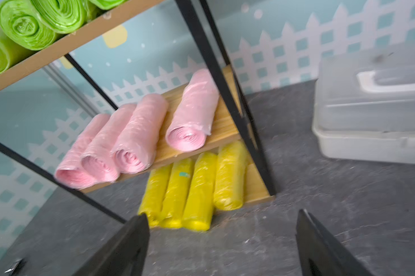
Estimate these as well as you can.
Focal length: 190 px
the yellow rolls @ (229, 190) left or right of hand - right
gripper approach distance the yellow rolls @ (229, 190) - 7.7in
